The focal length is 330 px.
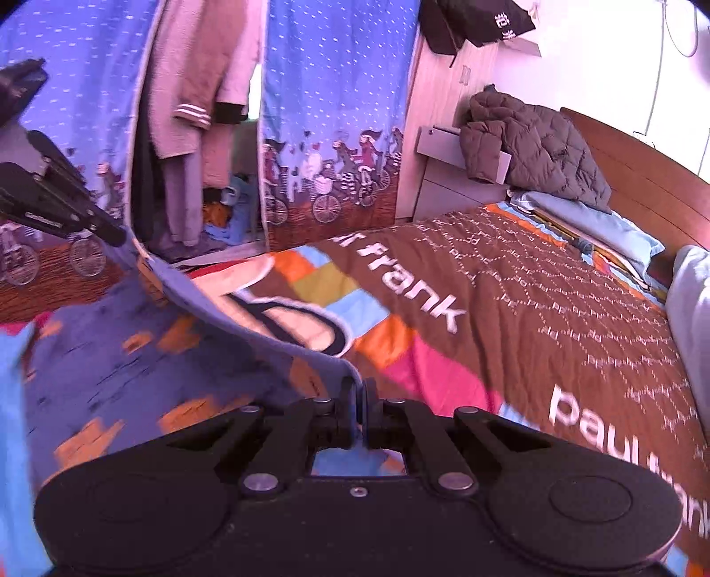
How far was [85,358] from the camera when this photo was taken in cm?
23.1

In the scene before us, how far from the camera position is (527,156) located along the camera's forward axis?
105.3cm

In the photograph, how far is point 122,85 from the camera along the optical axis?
17.60 inches

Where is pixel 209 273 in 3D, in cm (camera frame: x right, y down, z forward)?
(-19.9, -4.4, 41.0)

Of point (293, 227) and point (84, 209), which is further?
point (293, 227)

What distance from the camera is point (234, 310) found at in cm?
37.4

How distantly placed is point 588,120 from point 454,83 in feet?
2.291

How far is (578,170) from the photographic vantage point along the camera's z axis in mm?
1156

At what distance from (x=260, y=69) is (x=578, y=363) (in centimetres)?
93.9

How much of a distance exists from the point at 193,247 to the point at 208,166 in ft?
0.823

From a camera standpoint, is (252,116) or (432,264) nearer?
(432,264)

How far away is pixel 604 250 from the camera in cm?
98.7

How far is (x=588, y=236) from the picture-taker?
40.89 inches

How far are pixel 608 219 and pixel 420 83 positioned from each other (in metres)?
0.955

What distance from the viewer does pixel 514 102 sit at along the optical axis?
1.175 m

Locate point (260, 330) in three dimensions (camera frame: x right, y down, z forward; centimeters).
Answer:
(-11.1, 2.7, 36.1)

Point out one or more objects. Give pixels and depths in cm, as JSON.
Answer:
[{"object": "pants", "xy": [133, 355], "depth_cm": 24.8}]

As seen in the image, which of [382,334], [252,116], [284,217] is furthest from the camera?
[284,217]
